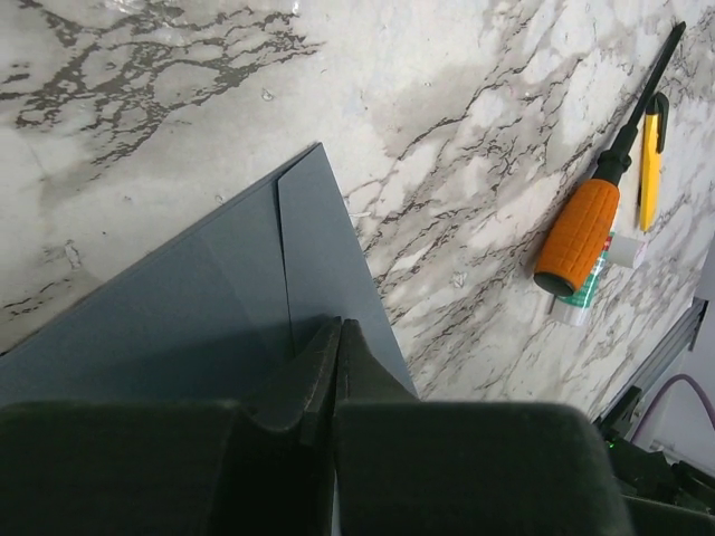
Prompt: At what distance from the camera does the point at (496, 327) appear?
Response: approx. 23.6 centimeters

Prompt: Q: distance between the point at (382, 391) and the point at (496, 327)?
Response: approx. 16.6 centimeters

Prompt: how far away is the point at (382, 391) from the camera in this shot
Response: approx. 8.5 centimeters

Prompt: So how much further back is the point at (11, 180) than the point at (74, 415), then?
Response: approx. 5.1 centimeters

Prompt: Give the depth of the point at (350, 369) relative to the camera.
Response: approx. 9.7 centimeters

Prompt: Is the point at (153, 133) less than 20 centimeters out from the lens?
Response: yes

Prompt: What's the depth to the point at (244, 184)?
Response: approx. 11.5 centimeters

